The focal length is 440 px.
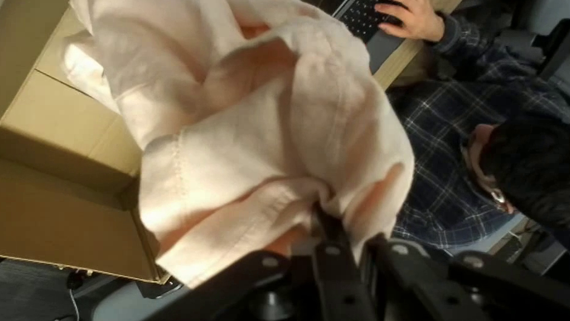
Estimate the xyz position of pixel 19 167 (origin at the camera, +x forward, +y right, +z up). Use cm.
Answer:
(75.1, -46.4, -1.3)

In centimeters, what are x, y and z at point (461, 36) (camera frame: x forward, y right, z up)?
(113.1, 43.4, 30.6)

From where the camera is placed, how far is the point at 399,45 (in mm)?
1109

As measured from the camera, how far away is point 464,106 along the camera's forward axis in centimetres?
111.4

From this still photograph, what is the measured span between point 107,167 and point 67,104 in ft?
0.52

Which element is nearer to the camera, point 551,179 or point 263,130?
point 263,130

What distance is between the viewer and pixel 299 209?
16.0cm

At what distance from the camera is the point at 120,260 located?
0.71 meters

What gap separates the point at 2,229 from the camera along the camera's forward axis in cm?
59.1

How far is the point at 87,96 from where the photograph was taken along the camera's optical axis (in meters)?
0.76

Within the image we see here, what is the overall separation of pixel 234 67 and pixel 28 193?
26.12 inches

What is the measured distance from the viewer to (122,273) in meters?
0.69

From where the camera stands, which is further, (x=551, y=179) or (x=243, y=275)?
(x=551, y=179)

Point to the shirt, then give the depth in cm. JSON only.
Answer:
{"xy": [258, 132], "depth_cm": 16.6}

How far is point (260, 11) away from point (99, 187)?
778mm

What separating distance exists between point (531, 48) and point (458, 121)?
2.859ft

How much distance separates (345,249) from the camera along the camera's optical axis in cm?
12.8

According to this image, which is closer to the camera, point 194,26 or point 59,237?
point 194,26
